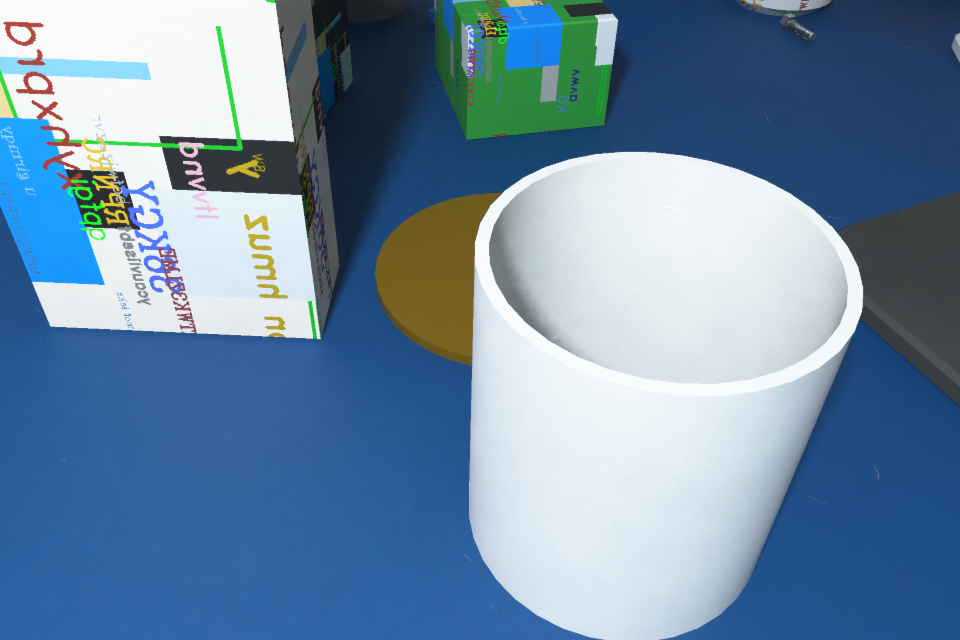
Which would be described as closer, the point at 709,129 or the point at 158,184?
the point at 158,184

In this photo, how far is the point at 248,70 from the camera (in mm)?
235

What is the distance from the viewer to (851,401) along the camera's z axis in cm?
28.7

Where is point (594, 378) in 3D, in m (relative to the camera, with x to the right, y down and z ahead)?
(0.021, 0.011, 0.166)

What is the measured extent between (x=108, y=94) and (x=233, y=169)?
38mm

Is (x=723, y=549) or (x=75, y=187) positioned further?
(x=75, y=187)

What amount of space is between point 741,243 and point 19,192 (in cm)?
20.7

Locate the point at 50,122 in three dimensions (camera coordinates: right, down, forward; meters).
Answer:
(-0.119, -0.055, 0.248)

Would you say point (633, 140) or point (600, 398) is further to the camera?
point (633, 140)

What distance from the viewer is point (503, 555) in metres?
0.226

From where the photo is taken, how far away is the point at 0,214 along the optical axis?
0.349 m

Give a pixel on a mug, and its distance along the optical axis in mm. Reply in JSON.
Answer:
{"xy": [628, 456], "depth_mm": 176}

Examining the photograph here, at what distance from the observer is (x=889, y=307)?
0.306m

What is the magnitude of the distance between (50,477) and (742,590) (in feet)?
0.643

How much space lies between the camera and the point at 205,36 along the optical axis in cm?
22.9

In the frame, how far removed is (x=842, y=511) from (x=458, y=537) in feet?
0.361

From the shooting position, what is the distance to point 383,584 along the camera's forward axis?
23.5 centimetres

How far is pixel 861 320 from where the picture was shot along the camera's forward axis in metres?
0.315
